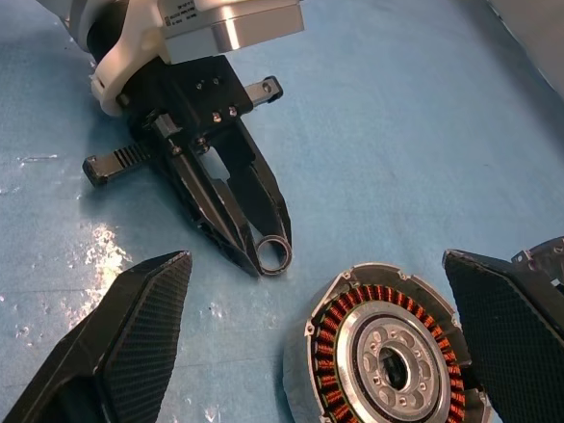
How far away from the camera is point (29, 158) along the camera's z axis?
18.7 centimetres

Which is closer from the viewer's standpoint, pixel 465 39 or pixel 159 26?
pixel 159 26

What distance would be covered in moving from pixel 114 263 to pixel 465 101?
0.41 m

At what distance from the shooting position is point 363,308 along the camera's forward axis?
0.18 metres

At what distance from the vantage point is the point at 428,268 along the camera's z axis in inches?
10.83

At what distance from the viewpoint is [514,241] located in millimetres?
337

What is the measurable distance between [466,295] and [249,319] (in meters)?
0.12

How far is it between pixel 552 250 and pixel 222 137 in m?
0.16

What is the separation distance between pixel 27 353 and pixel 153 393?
107 mm

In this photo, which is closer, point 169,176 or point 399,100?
point 169,176

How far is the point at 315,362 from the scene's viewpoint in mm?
158

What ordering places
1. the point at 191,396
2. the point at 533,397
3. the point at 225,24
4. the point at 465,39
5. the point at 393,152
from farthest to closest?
the point at 465,39, the point at 393,152, the point at 191,396, the point at 225,24, the point at 533,397

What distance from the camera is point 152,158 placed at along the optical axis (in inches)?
7.43

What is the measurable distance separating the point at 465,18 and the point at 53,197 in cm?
60.9

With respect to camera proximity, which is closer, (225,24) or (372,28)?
(225,24)

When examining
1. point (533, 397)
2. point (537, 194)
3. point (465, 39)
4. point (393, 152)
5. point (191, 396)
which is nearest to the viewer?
point (533, 397)

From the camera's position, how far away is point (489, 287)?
82mm

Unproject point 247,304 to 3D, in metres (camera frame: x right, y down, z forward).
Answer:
(-0.018, 0.049, 0.198)

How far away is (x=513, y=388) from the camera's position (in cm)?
7.3

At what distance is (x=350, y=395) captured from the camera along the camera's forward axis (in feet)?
0.51

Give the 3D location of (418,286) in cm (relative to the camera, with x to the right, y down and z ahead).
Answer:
(6.9, 3.8, 19.2)

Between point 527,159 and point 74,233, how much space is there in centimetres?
44.8

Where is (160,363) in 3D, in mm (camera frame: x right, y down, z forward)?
(-25, 32, 78)
